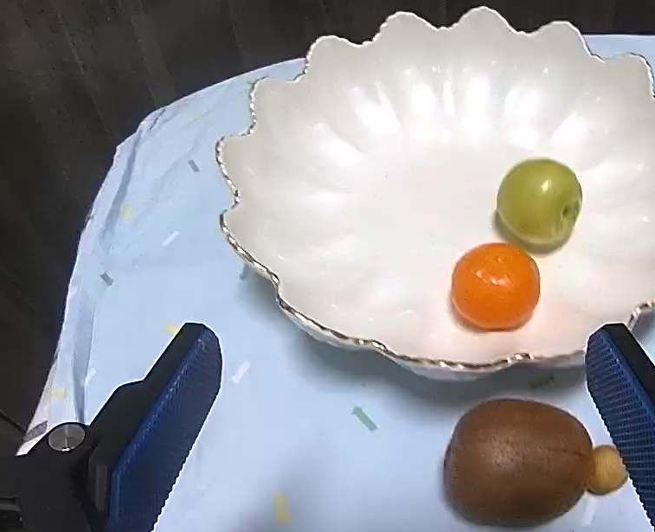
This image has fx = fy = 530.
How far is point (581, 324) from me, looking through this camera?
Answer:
23.8 centimeters.
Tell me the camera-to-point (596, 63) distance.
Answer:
31.1 centimeters.
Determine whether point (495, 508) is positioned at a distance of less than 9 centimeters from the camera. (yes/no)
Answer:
No.
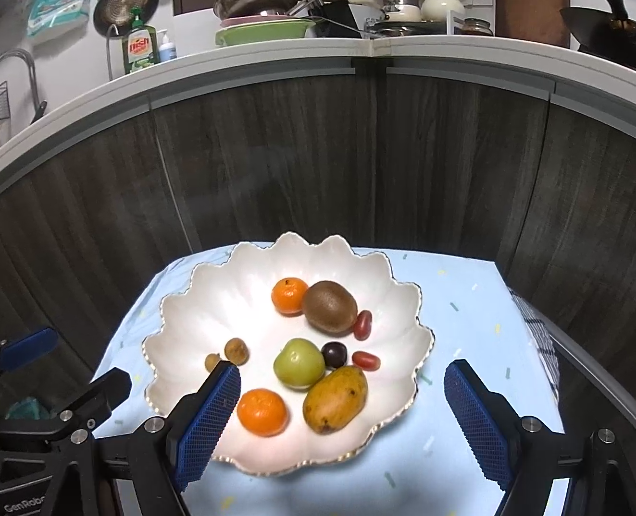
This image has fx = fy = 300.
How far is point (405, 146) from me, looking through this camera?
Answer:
54.6 centimeters.
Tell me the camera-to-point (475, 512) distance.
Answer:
14.8 centimeters.
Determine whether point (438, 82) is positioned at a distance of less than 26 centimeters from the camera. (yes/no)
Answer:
No.
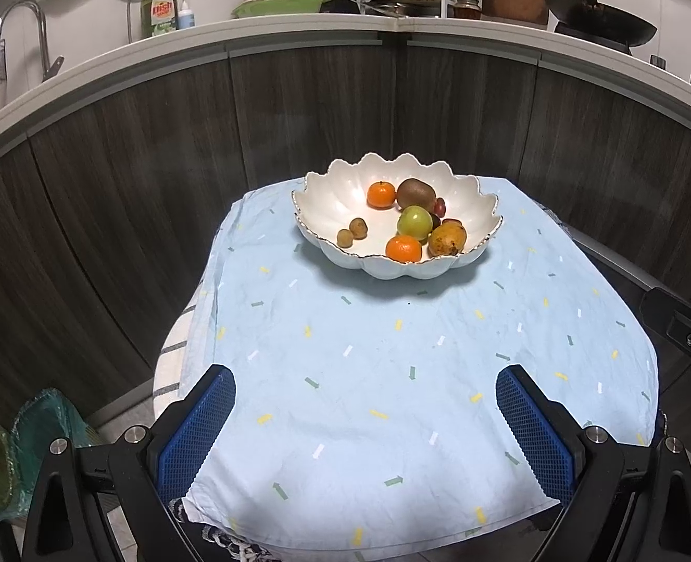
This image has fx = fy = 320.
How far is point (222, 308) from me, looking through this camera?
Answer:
35.4 centimeters.
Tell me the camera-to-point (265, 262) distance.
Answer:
41.5 centimeters.
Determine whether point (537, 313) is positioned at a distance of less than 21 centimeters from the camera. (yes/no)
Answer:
No.
